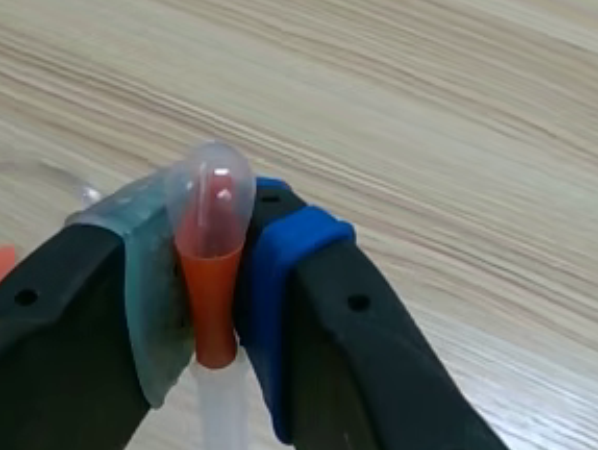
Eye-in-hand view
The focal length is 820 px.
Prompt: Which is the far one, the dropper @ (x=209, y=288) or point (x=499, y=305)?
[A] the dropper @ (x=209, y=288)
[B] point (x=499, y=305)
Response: B

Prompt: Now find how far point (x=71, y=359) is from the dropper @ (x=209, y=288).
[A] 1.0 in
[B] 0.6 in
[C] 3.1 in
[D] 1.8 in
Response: A

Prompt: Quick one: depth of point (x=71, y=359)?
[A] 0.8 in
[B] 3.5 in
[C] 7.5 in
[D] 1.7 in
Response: B

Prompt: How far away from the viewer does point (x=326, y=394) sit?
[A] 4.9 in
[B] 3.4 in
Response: B

